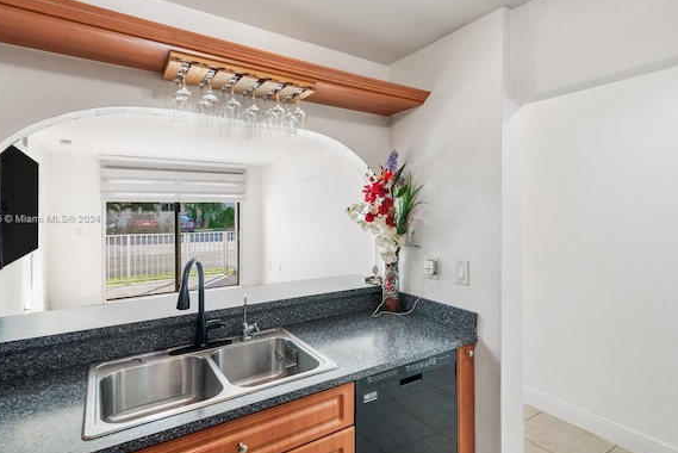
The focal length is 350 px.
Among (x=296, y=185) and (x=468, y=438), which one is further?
(x=296, y=185)

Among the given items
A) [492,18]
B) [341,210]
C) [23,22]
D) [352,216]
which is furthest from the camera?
[341,210]

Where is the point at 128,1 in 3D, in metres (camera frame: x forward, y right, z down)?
(1.41, -0.87, -0.93)

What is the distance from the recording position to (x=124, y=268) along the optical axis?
15.7 ft

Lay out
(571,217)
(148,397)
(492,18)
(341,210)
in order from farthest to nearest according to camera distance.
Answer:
(341,210), (571,217), (492,18), (148,397)

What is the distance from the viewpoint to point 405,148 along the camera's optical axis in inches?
83.0

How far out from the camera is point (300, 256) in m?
5.23

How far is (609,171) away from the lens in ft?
7.39

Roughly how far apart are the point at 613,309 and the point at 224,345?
2312mm

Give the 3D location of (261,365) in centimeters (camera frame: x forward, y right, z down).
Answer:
(166, -37, 65)

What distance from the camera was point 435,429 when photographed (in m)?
1.58

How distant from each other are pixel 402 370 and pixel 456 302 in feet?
1.77

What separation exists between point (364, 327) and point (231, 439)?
0.88 meters

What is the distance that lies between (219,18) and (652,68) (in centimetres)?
178

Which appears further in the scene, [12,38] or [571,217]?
[571,217]

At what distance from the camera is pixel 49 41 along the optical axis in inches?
46.6

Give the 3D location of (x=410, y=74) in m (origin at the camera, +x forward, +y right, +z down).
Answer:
(2.06, 0.42, -0.90)

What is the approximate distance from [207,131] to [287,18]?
2285 mm

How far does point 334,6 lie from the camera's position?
155 centimetres

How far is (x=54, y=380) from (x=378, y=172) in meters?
1.83

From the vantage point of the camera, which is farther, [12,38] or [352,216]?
[352,216]

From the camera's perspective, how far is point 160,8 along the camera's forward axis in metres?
1.48

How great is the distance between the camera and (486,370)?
5.52ft
